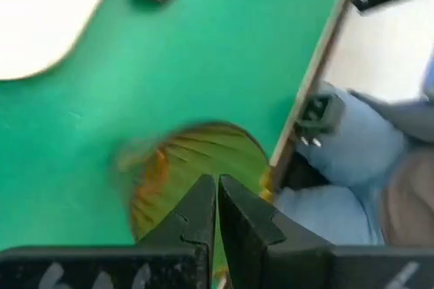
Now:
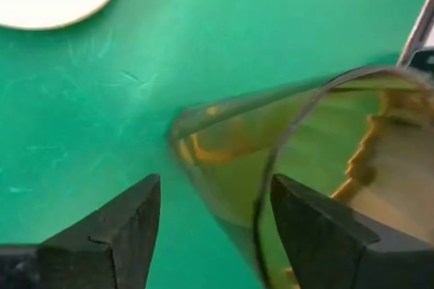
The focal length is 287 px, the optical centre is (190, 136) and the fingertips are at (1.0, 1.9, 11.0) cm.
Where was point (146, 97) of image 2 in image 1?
[88, 131]
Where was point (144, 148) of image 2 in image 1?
[86, 172]
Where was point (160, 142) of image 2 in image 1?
[100, 167]
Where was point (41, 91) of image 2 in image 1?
[5, 127]
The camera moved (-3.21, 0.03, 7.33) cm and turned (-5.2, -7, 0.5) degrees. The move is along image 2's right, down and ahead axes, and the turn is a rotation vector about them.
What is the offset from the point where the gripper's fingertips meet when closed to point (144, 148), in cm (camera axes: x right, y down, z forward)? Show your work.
Same point in image 1: (86, 172)
Lens distortion: small
Corrected for the turn = (86, 172) rotated by (5.2, 7, -0.5) degrees = (125, 146)
Disparity in x = 125 - 144 = -19 px
Pixels from centre = 125 - 190 = -65 px
Depth = (focal length * move right - pixels from centre * move ahead) / disparity = (287 * (-3.21) - (-65) * 7.33) / (-19) = (-921.27 - (-476.45)) / (-19) = -444.82 / (-19) = 23.4 cm
Right of the camera = (x - centre x) * depth / focal length = (144 - 190) * 23.4 / 287 = -3.8 cm
Down from the camera = (y - centre y) * depth / focal length = (148 - 136) * 23.4 / 287 = 1.0 cm
Offset = (right, down, depth) - fingertips = (-3.8, 1.0, 23.4) - (1.0, 1.9, 11.0) = (-4.8, -0.9, 12.4) cm
Is that point where the fingertips would close? no
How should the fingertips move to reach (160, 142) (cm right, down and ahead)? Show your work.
Same point in image 1: (100, 167)
Lens distortion: small
Corrected for the turn = (100, 167) rotated by (5.2, 7, -0.5) degrees = (138, 141)
Disparity in x = 138 - 160 = -22 px
Pixels from centre = 138 - 190 = -52 px
Depth = (focal length * move right - pixels from centre * move ahead) / disparity = (287 * (-3.21) - (-52) * 7.33) / (-22) = (-921.27 - (-381.16)) / (-22) = -540.11 / (-22) = 24.6 cm
Right of the camera = (x - centre x) * depth / focal length = (160 - 190) * 24.6 / 287 = -2.6 cm
Down from the camera = (y - centre y) * depth / focal length = (142 - 136) * 24.6 / 287 = 0.5 cm
Offset = (right, down, depth) - fingertips = (-2.6, 0.5, 24.6) - (1.0, 1.9, 11.0) = (-3.6, -1.4, 13.6) cm
Is that point where the fingertips would close? no
